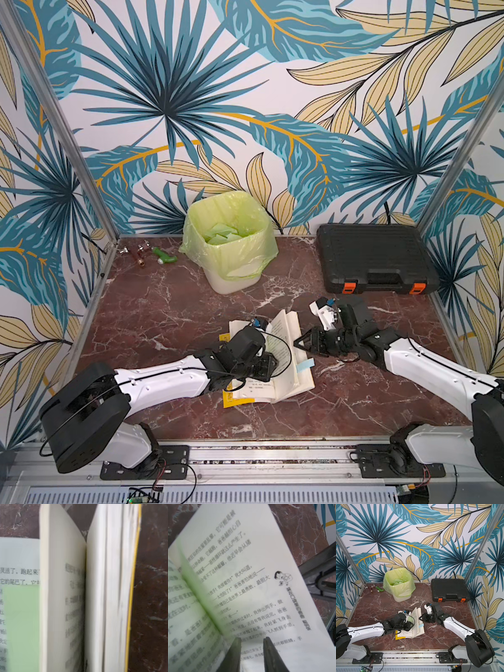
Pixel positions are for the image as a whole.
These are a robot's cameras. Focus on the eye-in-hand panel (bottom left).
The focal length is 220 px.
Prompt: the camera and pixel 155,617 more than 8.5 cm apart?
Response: Yes.

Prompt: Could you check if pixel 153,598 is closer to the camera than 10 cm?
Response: No.

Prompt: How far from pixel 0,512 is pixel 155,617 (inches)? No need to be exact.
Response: Straight line: 13 in.

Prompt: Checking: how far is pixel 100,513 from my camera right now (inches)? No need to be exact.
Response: 3 in from the camera.

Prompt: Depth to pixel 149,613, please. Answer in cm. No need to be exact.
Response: 18 cm, roughly.

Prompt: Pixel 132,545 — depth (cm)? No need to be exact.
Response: Somewhere near 8 cm.

